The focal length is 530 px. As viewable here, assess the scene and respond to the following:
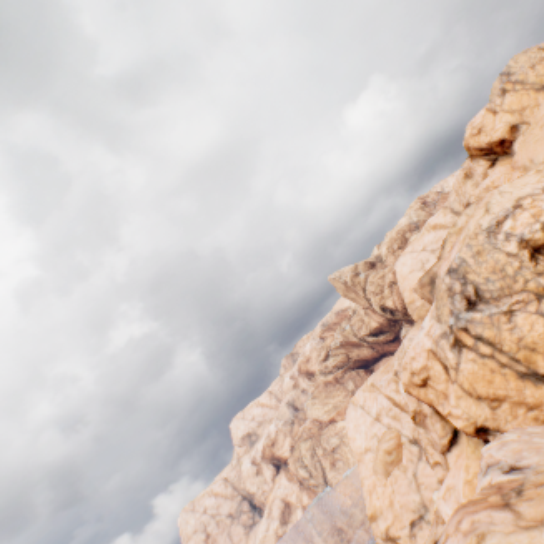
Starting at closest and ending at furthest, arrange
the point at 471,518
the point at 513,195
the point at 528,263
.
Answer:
the point at 471,518, the point at 528,263, the point at 513,195

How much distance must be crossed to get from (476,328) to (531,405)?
6.48 meters

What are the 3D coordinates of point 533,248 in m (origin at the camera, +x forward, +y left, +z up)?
(37.11, -18.75, 1.78)

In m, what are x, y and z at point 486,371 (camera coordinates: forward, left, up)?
(39.86, -16.26, -7.25)

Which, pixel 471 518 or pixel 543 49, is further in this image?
pixel 543 49

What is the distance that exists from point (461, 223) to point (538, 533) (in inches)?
1617

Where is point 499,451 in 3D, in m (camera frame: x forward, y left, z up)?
(26.80, -11.48, -8.76)

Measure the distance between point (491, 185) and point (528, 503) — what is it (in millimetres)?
40093

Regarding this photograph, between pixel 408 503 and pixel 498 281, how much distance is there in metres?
35.9

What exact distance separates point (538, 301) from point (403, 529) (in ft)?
128

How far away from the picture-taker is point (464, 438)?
46.6 metres

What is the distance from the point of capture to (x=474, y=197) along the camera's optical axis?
59820mm

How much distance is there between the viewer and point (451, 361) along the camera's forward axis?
42081 mm

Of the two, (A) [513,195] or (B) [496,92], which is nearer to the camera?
(A) [513,195]

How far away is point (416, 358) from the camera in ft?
151

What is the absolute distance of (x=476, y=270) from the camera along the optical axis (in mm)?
40141

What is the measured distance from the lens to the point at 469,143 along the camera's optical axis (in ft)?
198

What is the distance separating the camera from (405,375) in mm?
47396

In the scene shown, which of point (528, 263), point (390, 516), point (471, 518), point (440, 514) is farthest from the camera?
point (390, 516)

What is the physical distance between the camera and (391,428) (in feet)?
215

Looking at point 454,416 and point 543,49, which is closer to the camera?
point 454,416

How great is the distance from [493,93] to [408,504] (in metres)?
49.0

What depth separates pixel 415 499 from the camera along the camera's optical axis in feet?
205
